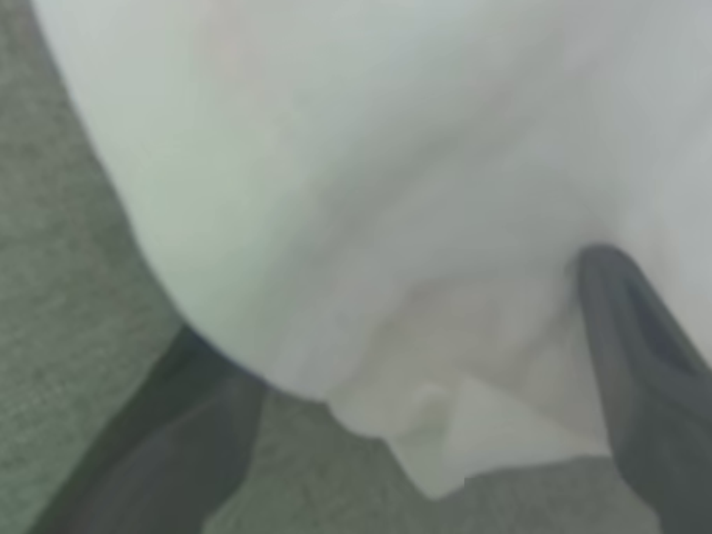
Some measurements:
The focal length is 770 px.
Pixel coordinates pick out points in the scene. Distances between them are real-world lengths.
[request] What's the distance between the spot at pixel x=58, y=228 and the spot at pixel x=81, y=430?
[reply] ~2.2 centimetres
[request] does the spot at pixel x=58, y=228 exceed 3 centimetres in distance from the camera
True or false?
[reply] true
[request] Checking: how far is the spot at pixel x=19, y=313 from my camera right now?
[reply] ~7.9 centimetres
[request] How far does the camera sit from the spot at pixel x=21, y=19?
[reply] ~7.0 centimetres
